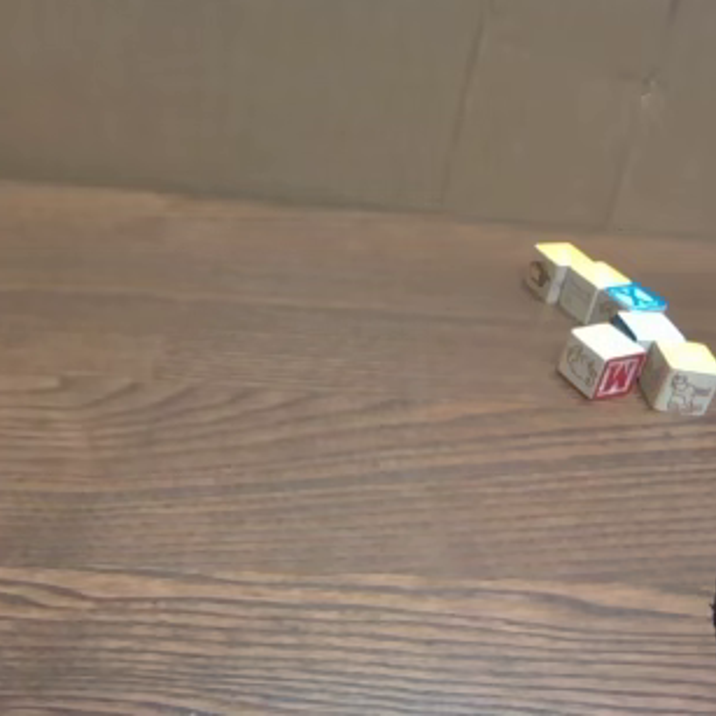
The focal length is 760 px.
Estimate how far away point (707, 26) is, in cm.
56.9
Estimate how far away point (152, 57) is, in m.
0.57
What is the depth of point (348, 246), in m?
0.56
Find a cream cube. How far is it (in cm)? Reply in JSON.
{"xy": [682, 376], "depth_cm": 41.3}
